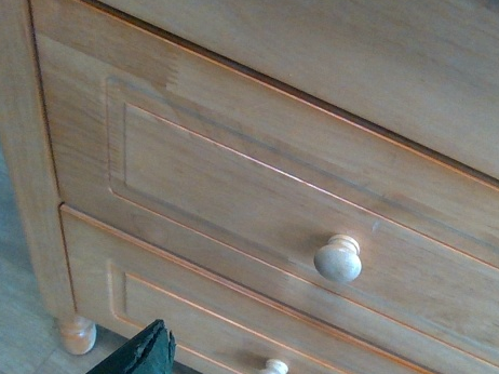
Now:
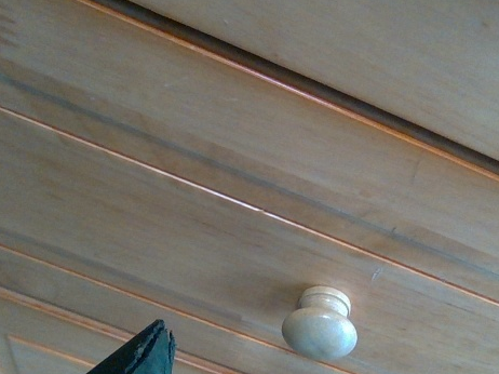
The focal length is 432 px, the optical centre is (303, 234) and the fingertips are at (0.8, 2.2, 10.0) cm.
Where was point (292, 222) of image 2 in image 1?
[323, 189]
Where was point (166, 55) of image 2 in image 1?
[257, 91]
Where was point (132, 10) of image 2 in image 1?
[242, 68]
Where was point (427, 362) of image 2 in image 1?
[412, 295]
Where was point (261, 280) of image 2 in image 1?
[302, 229]
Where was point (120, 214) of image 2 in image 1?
[218, 183]
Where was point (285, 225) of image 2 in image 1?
[319, 191]
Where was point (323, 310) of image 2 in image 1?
[340, 246]
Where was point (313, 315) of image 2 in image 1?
[333, 248]
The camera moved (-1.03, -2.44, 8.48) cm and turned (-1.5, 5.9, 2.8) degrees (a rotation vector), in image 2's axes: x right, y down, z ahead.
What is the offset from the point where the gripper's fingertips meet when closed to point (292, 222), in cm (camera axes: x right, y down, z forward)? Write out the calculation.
In image 1: (323, 189)
Lens distortion: small
With the camera's turn undone = (323, 189) rotated by (1.5, -5.9, -2.8) degrees = (276, 178)
Disparity in y = 178 - 222 = -44 px
Pixels from centre = 178 - 234 = -56 px
Depth = (focal length * move down - pixels from centre * move ahead) / disparity = (432 * (-2.44) - (-56) * 8.48) / (-44) = (-1054.08 - (-474.88)) / (-44) = -579.2 / (-44) = 13.2 cm
Right of the camera = (x - centre x) * depth / focal length = (292 - 303) * 13.2 / 432 = -0.3 cm
Down from the camera = (y - centre y) * depth / focal length = (222 - 234) * 13.2 / 432 = -0.4 cm
From the fingertips = (right, down, depth) - fingertips = (-0.3, -0.4, 13.2) - (0.8, 2.2, 10.0) = (-1.1, -2.6, 3.2) cm
Between the fingers? no
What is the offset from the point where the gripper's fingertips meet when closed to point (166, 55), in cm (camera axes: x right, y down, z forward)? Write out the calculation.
In image 1: (257, 91)
Lens distortion: small
With the camera's turn undone = (257, 91) rotated by (1.5, -5.9, -2.8) degrees = (203, 79)
Disparity in x = 203 - 166 = 37 px
Pixels from centre = 203 - 303 = -100 px
Depth = (focal length * move right - pixels from centre * move ahead) / disparity = (432 * (-1.03) - (-100) * 8.48) / 37 = (-444.96 - (-848)) / 37 = 403.04 / 37 = 10.9 cm
Right of the camera = (x - centre x) * depth / focal length = (166 - 303) * 10.9 / 432 = -3.5 cm
Down from the camera = (y - centre y) * depth / focal length = (55 - 234) * 10.9 / 432 = -4.5 cm
From the fingertips = (right, down, depth) - fingertips = (-3.5, -4.5, 10.9) - (0.8, 2.2, 10.0) = (-4.3, -6.7, 0.9) cm
Between the fingers? no
